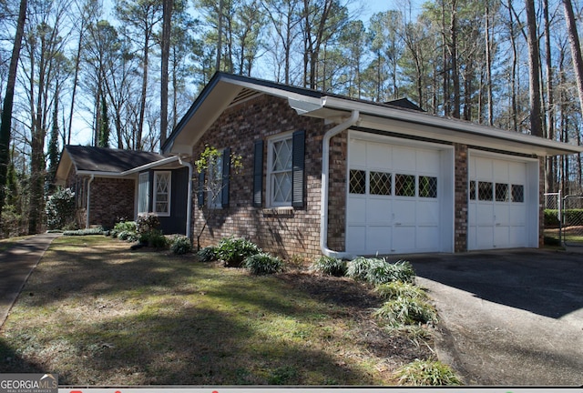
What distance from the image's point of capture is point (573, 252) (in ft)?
31.6

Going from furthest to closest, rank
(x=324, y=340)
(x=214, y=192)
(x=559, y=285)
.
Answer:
(x=214, y=192) → (x=559, y=285) → (x=324, y=340)

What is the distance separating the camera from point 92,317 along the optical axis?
4.52 m

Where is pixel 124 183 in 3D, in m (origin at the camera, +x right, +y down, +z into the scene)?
(-8.39, -0.66, 19.77)

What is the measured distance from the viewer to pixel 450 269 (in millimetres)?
6598

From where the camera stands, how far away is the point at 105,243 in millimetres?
12422

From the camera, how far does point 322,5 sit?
22453mm

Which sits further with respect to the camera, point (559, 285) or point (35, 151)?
point (35, 151)

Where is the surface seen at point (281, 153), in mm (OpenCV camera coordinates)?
(-232, -958, 8719)

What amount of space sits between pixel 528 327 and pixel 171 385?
347 cm

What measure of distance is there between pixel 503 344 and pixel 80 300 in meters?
5.03

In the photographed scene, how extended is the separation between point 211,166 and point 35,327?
22.0ft

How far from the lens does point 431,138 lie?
27.5ft

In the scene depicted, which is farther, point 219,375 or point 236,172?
point 236,172

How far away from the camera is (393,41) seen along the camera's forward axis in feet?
85.5

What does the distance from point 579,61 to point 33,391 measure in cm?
1498

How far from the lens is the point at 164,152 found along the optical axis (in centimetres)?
1209

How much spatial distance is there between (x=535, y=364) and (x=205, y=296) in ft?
12.4

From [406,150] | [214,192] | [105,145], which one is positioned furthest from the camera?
[105,145]

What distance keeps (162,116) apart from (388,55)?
51.3 feet

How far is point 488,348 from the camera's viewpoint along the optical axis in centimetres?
352

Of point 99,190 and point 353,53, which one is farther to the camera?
point 353,53

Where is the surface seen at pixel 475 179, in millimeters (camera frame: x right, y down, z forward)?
(4368, -399, 9320)
